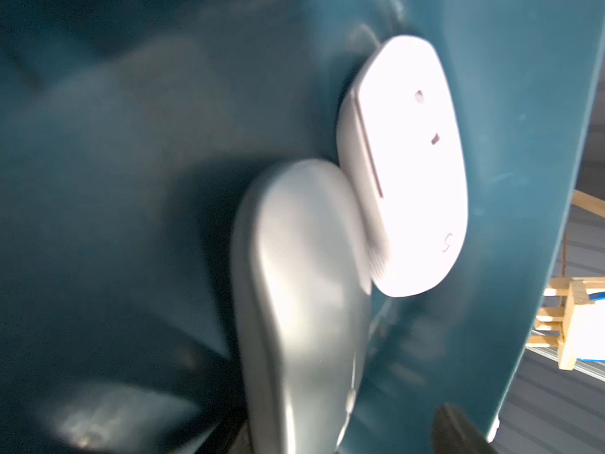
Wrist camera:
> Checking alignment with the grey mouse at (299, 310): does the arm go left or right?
left
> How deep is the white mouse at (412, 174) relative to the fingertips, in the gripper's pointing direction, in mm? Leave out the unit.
37
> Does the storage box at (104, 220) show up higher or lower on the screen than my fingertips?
higher
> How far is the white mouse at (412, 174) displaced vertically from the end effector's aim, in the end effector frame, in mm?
up by 66
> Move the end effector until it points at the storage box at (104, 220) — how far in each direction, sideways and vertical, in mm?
left by 50; up by 66
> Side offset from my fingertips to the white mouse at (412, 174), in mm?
right by 24
